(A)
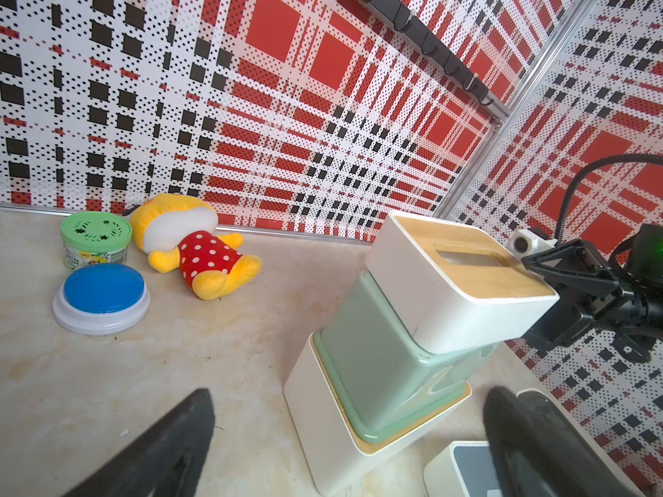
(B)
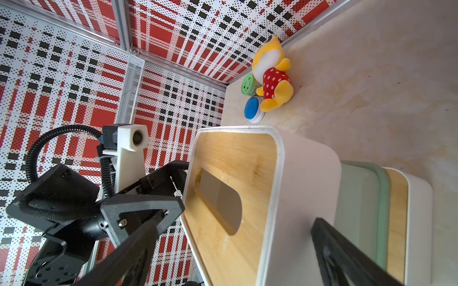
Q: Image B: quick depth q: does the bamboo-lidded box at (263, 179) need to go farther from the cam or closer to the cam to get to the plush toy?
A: farther
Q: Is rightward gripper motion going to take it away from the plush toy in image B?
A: No.
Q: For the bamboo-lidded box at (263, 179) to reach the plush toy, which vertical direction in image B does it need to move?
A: up
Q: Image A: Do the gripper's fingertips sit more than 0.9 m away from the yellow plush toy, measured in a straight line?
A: No.
